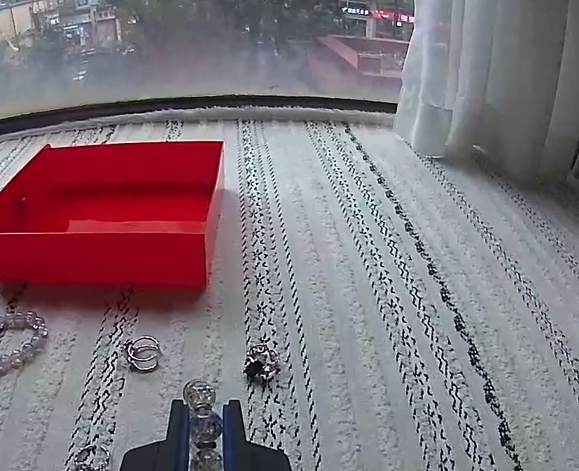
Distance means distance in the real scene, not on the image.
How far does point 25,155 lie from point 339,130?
1.555ft

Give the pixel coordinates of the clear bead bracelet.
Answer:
(206, 465)

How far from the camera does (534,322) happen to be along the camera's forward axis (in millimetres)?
334

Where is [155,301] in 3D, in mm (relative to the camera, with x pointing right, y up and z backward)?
(-102, -49, -315)

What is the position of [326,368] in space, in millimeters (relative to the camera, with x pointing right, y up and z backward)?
(26, -87, -277)

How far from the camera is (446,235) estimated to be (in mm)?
430

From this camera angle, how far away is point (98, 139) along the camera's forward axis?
0.589m

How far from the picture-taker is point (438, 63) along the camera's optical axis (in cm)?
54.3

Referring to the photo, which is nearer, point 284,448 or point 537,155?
point 284,448

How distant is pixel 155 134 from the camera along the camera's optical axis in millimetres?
602

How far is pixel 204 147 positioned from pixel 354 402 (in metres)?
0.302

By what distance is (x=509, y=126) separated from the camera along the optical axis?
0.573 m

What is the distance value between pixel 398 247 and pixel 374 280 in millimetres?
61

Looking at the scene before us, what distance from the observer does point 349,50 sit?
66.3cm

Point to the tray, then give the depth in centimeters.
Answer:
(101, 255), 30.4 centimeters

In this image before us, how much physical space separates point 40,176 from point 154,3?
353 mm

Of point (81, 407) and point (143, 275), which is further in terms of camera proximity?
point (143, 275)

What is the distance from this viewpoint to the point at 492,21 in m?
0.491
